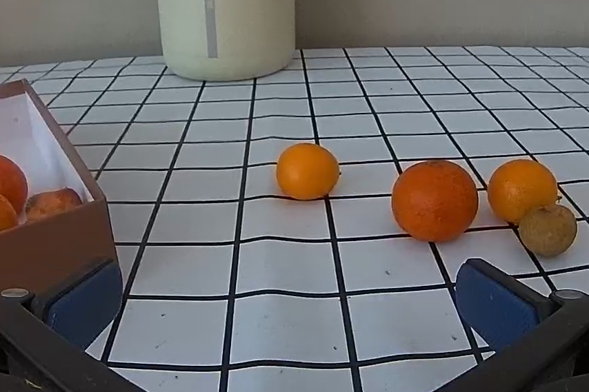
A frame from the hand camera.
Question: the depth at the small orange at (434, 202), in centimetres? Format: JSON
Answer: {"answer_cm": 22.7}

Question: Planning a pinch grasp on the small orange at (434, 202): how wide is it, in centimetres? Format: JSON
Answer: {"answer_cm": 4.2}

